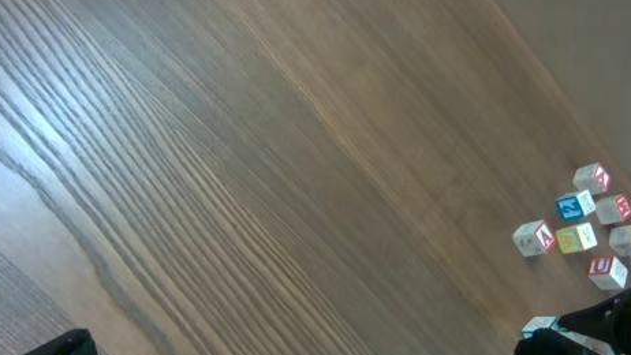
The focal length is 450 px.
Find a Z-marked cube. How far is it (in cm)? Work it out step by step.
Location: (534, 235)
Edge pixels: (529, 222), (537, 254)
Apparent size = √((537 - 529)² + (254 - 222)²) = 33 px
Actual size ≈ 3.8 cm
Depth = focal length · actual size / apparent size = 450 · 3.8 / 33 = 51.8 cm
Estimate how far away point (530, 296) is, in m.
0.510
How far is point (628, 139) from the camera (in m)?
0.649
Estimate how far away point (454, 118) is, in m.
0.526
